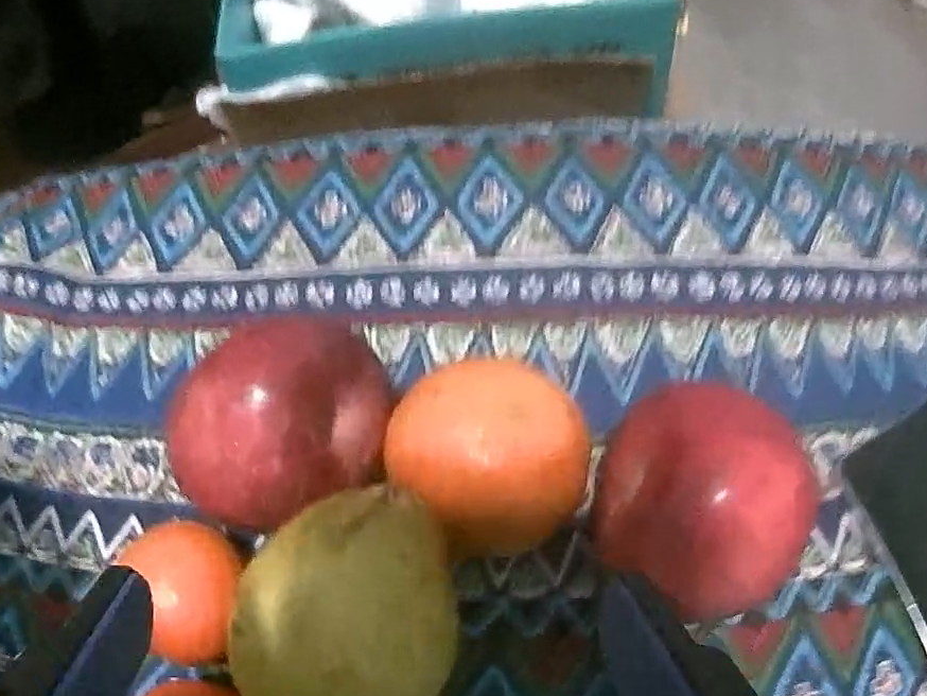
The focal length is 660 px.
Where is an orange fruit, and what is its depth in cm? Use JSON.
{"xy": [496, 446], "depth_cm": 17.9}
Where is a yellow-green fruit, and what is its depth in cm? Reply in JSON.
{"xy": [344, 632], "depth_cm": 14.9}
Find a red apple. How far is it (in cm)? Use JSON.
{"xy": [709, 484], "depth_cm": 15.0}
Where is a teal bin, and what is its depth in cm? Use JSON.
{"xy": [632, 24], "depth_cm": 38.8}
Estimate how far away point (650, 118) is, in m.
0.471
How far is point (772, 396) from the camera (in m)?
0.220
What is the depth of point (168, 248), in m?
0.288
